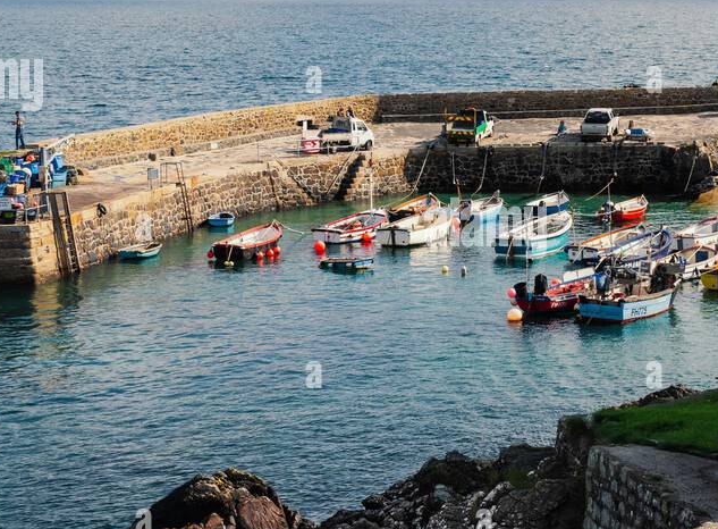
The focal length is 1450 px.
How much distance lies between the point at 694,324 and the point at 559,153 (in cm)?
2707

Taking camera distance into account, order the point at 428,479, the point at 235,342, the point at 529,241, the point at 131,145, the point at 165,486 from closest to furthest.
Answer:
the point at 428,479 < the point at 165,486 < the point at 235,342 < the point at 529,241 < the point at 131,145

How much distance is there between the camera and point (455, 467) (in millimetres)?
25548

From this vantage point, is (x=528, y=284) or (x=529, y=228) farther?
(x=529, y=228)

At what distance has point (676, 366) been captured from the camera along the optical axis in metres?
39.3

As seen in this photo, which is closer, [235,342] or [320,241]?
[235,342]

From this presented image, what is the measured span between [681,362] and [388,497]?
52.5ft

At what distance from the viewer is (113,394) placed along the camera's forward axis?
3831 cm

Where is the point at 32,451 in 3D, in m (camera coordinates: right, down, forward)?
(-7.46, 4.29, 34.01)

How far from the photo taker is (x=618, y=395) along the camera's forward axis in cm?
3649

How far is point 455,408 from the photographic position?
35794mm

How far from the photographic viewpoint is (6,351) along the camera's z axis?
142 ft

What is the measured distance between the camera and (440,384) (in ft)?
125

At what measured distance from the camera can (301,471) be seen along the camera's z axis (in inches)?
1247

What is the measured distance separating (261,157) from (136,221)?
1433cm

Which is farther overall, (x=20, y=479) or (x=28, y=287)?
(x=28, y=287)

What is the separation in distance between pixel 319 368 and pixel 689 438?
2176cm

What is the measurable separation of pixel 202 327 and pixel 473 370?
33.1ft

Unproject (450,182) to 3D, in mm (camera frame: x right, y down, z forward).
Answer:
(4483, -4010, 70682)

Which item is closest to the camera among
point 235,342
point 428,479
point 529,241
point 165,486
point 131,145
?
point 428,479

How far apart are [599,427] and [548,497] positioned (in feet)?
5.81

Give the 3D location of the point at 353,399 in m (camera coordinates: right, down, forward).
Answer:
(-0.14, 3.41, 36.86)

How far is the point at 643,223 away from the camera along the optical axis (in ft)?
200
